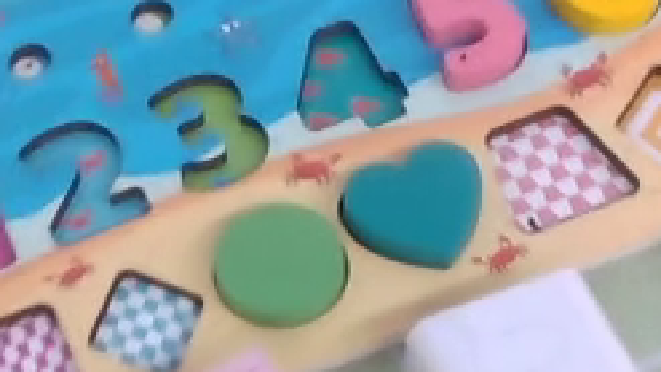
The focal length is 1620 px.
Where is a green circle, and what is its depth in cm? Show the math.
Position in the image: (276, 250)
Opposite edges: (215, 264), (346, 264)
Size in pixels = 346 - 215 = 131 px
Real size ≈ 3.4 cm
Distance = focal length × real size / size in pixels = 1620 × 3.4 / 131 = 42.0 cm
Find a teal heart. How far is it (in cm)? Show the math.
Position in the image: (413, 207)
Opposite edges: (345, 189), (477, 211)
Size in pixels = √((477 - 345)² + (211 - 189)²) = 134 px
Real size ≈ 3.5 cm
Distance = focal length × real size / size in pixels = 1620 × 3.5 / 134 = 42.3 cm
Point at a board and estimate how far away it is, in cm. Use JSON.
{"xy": [70, 100], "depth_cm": 46.5}
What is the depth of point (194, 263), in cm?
43.1
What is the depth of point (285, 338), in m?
0.414
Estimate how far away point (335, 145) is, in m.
0.445
